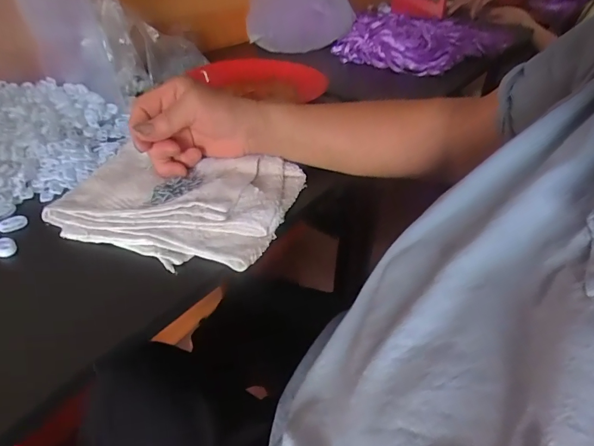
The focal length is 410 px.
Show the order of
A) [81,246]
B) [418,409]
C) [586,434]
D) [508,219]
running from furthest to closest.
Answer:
[81,246], [508,219], [418,409], [586,434]

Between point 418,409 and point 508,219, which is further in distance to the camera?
point 508,219

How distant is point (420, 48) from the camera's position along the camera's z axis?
0.788 meters

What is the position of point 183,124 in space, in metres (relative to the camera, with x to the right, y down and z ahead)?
(-0.110, -0.095, 0.400)

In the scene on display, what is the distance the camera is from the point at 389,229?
74.7cm

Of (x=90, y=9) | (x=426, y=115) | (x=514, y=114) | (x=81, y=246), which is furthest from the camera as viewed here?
(x=90, y=9)

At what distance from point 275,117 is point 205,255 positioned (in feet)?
0.525

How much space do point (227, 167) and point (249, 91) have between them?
284mm

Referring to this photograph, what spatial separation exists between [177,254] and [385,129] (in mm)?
244

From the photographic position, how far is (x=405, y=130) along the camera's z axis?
432 millimetres

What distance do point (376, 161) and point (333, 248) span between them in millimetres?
455

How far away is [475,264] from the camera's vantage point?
0.207 m

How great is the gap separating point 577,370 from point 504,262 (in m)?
0.079

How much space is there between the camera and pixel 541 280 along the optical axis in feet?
0.589

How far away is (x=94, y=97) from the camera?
56.4cm

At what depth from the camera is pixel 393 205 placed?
71.6 cm

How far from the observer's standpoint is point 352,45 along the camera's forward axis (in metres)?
0.835

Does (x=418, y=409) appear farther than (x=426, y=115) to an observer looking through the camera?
No

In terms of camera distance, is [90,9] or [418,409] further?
[90,9]

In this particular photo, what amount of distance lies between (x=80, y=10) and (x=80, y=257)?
1.278 ft

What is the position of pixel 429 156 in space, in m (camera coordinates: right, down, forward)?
(0.143, -0.072, 0.446)

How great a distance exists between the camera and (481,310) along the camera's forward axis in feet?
0.626

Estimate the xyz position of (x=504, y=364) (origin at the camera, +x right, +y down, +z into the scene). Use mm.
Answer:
(82, 56, 163)
